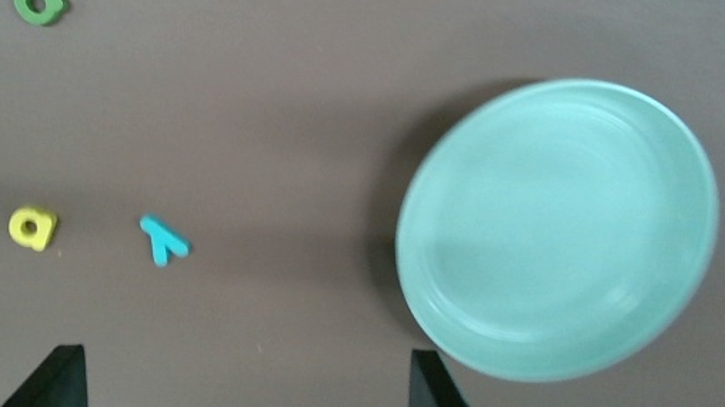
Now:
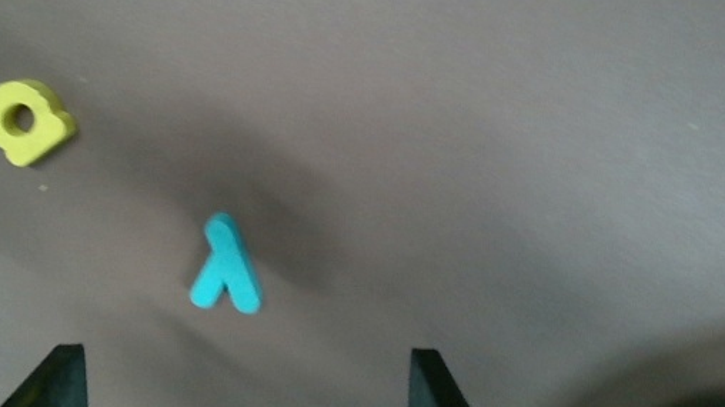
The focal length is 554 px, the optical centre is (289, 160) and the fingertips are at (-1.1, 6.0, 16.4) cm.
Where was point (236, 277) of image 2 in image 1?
[169, 241]
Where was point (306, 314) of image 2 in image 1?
[215, 239]
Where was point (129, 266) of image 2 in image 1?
[119, 267]
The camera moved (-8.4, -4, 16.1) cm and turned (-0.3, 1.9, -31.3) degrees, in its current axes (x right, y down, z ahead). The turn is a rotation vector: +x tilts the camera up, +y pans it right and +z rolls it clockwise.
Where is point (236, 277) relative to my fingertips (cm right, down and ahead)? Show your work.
Match in image 1: (169, 241)
Lens distortion: small
Without the rotation = (169, 241) rotated by (0.3, -1.9, 31.3) degrees = (126, 159)
Disparity in y = 159 - 277 = -118 px
Pixels from centre = 159 - 160 = -1 px
Depth = (focal length * move down - pixels from centre * move ahead) / disparity = (554 * (-4) - (-1) * 16.1) / (-118) = (-2216 - (-16.1)) / (-118) = -2199.9 / (-118) = 18.6 cm
Right of the camera = (x - centre x) * depth / focal length = (236 - 289) * 18.6 / 554 = -1.8 cm
Down from the camera = (y - centre y) * depth / focal length = (277 - 160) * 18.6 / 554 = 3.9 cm
From the fingertips = (right, down, depth) - fingertips = (-1.8, 3.9, 18.6) - (-1.1, 6.0, 16.4) = (-0.7, -2.1, 2.2) cm
Between the fingers? no
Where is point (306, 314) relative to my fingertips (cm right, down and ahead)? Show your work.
Match in image 1: (215, 239)
Lens distortion: small
Without the rotation = (215, 239) rotated by (0.3, -1.9, 31.3) degrees = (167, 182)
Disparity in x = 167 - 306 = -139 px
Pixels from centre = 167 - 289 = -122 px
Depth = (focal length * move right - pixels from centre * move ahead) / disparity = (554 * (-8.4) - (-122) * 16.1) / (-139) = (-4653.6 - (-1964.2)) / (-139) = -2689.4 / (-139) = 19.3 cm
Right of the camera = (x - centre x) * depth / focal length = (306 - 289) * 19.3 / 554 = 0.6 cm
Down from the camera = (y - centre y) * depth / focal length = (314 - 160) * 19.3 / 554 = 5.4 cm
From the fingertips = (right, down, depth) - fingertips = (0.6, 5.4, 19.3) - (-1.1, 6.0, 16.4) = (1.7, -0.6, 2.9) cm
Between the fingers? no
